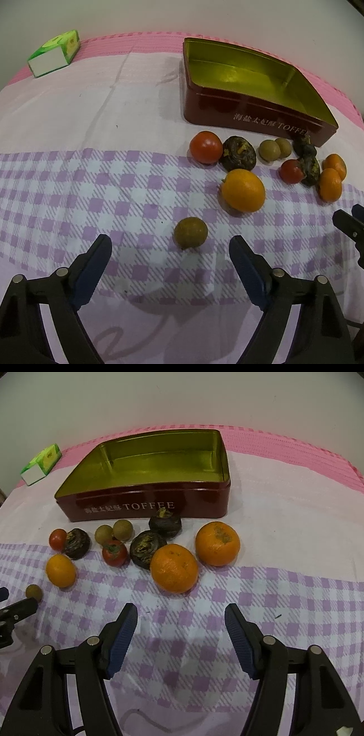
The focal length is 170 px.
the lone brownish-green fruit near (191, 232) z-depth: 4.9in.
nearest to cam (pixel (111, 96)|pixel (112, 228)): Pixel (112, 228).
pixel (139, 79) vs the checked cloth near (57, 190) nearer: The checked cloth near (57, 190).
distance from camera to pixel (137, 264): 5.0in.
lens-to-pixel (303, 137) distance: 7.2in.
